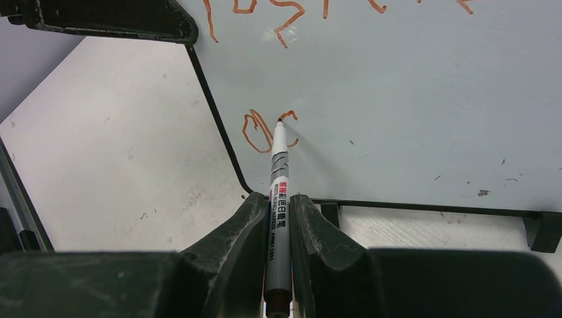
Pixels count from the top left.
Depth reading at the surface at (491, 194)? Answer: 7.7 inches
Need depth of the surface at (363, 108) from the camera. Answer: 7.1 inches
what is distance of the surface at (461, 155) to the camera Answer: 7.2 inches
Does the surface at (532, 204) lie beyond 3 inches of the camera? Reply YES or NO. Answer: YES
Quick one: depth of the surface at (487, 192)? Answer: 7.7 inches
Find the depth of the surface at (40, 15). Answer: 6.3 inches
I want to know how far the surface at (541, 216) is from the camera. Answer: 7.6 inches
